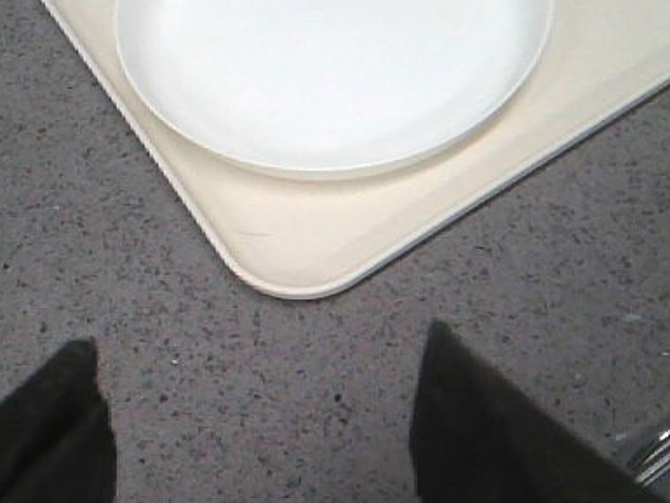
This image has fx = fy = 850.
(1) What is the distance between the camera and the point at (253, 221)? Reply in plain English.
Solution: It's about 32.6 cm away.
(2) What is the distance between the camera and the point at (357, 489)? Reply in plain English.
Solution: It's about 27.7 cm away.
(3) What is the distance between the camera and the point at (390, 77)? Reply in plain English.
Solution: It's about 35.4 cm away.
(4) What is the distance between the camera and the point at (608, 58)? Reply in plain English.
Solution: It's about 35.5 cm away.
